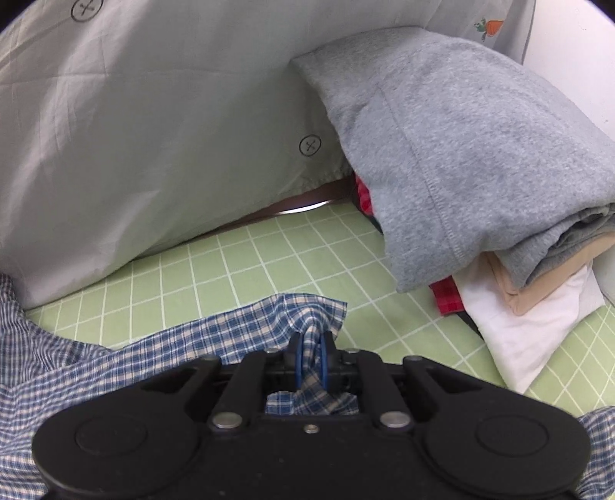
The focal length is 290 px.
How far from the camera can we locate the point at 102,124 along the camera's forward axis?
0.541 feet

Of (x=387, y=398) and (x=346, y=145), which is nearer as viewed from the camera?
(x=387, y=398)

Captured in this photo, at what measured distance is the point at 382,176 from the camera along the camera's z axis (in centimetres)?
20.1

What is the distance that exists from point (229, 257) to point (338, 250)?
0.12 meters

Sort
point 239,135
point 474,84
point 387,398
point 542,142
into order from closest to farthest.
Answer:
point 387,398 → point 542,142 → point 474,84 → point 239,135

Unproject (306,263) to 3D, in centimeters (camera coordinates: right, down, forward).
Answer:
(-0.9, -0.3, 30.0)

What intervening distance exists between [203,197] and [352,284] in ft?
0.59

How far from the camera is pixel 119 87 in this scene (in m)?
0.15

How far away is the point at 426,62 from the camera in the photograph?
18.3 centimetres

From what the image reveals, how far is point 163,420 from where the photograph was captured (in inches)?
2.00

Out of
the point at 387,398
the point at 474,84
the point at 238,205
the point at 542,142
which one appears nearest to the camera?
the point at 387,398

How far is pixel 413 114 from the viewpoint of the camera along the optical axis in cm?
18.3

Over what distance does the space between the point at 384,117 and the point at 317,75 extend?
0.276 feet

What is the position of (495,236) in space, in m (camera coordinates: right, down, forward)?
(0.111, -0.019, 0.152)

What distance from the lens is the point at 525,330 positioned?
0.604ft

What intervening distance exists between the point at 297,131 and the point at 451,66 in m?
0.17

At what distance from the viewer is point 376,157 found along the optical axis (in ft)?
0.67

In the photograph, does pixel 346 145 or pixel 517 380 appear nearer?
pixel 517 380

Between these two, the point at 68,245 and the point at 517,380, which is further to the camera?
the point at 68,245

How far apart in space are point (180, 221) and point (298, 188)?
0.15 metres

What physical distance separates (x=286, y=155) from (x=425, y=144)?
0.564ft

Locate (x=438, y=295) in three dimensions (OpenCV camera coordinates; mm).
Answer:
(113, 27, 247)

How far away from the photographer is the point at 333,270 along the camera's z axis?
0.29 meters
